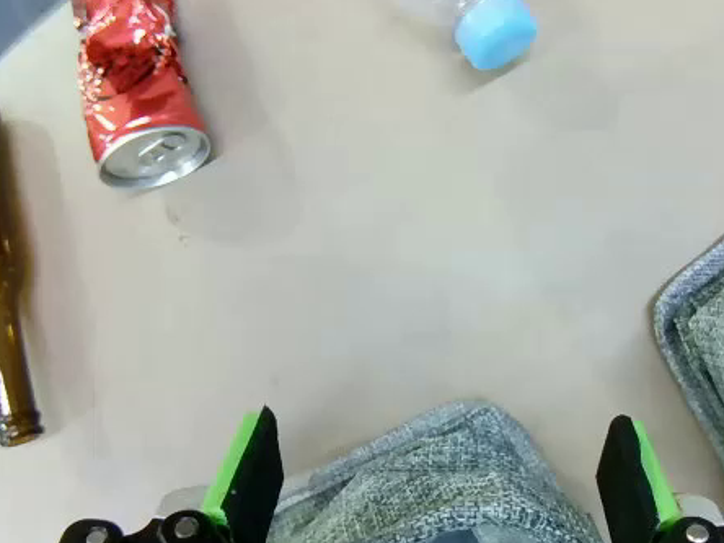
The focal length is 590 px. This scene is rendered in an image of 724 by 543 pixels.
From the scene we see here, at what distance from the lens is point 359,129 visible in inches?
10.15

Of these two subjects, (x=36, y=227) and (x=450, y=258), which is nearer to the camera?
(x=450, y=258)

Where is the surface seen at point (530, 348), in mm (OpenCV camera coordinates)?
(68, 31, 232)

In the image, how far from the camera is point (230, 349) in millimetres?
260

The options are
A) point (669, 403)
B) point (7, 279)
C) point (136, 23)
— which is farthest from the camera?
point (7, 279)

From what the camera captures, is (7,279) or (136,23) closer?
(136,23)

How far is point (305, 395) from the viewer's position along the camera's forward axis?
250 millimetres

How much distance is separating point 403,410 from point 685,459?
122 millimetres

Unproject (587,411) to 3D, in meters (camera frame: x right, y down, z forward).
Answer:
(0.091, 0.057, 0.224)

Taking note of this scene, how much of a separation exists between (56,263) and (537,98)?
0.831ft

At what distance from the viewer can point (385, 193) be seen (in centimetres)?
25.2

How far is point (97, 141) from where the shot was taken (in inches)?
9.21

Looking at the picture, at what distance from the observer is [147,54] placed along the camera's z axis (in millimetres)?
241

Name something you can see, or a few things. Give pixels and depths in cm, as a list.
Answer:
- dented red can [131, 67]: 23.8 cm

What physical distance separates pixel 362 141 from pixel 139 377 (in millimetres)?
153

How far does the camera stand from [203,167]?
0.898 ft

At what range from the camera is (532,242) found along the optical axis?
0.24 m

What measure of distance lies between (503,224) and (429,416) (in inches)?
3.35
